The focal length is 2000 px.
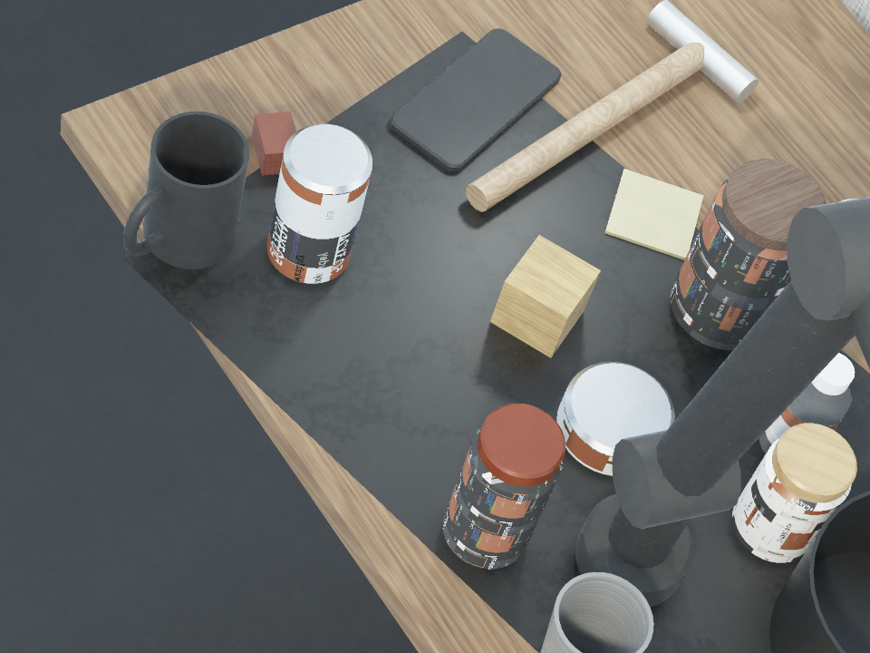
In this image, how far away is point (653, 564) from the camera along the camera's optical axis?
1420 mm

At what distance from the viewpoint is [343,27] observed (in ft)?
5.60

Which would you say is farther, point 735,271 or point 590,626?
point 735,271

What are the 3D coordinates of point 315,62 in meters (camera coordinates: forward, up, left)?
(1.680, 0.222, 0.100)

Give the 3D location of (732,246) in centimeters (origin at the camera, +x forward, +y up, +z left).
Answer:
(148.7, 6.0, -22.1)

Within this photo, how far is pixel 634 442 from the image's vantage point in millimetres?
1339

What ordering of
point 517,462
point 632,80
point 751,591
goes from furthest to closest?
point 632,80 → point 751,591 → point 517,462

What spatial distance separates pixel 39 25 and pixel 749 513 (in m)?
1.58

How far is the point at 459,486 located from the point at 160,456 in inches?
41.61

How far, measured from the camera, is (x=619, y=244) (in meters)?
1.63

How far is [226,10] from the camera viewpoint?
9.211ft

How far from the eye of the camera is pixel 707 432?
125.5 centimetres

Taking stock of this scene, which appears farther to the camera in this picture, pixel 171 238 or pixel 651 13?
pixel 651 13

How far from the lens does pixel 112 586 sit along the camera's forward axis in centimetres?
228.7

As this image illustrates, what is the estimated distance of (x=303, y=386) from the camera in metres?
1.50

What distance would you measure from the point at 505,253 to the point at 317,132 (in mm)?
207

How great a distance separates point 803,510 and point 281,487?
1.08m
